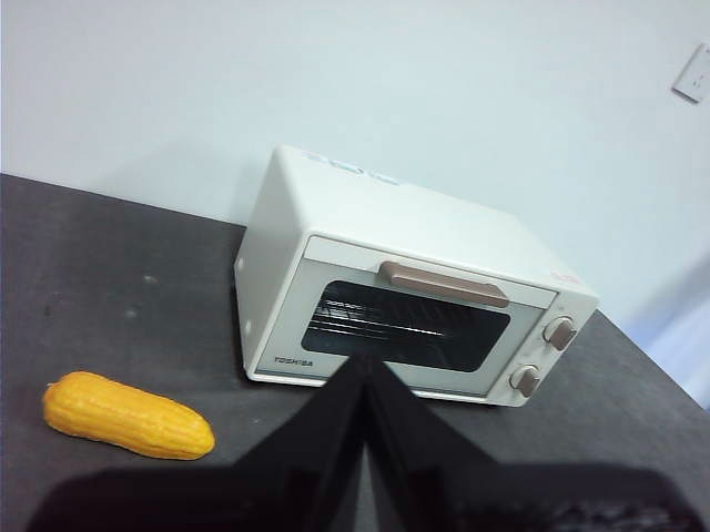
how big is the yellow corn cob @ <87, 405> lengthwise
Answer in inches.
Approx. 5.3 inches

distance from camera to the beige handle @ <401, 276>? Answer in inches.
Approx. 17.4 inches

